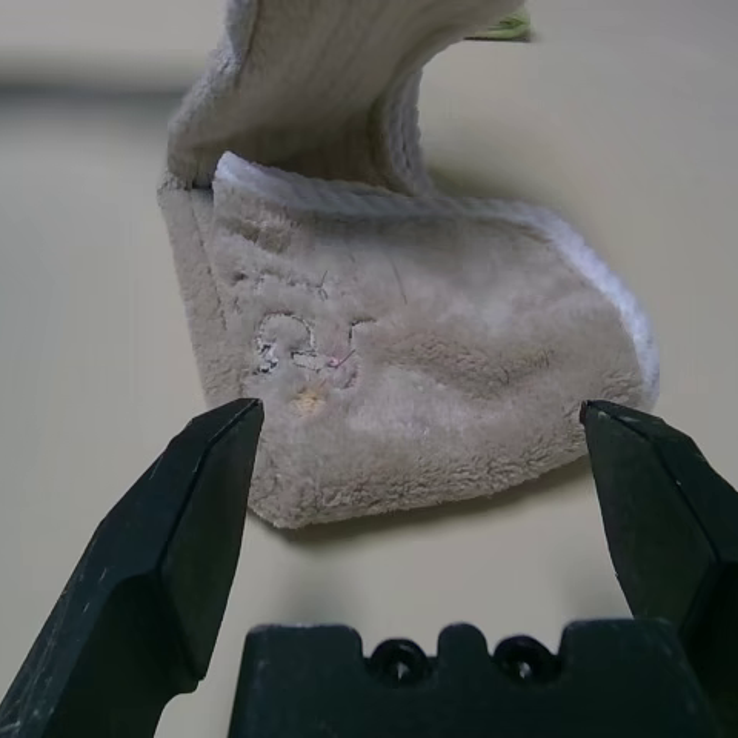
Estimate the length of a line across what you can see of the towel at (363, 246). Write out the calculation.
Actual span ≈ 14.8 cm
Edges: (181, 288), (533, 207)
Apparent span = √((533 - 181)² + (288 - 207)²) = 361 px
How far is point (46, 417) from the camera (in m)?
0.17
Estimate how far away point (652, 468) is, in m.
0.09
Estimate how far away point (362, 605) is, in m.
0.15
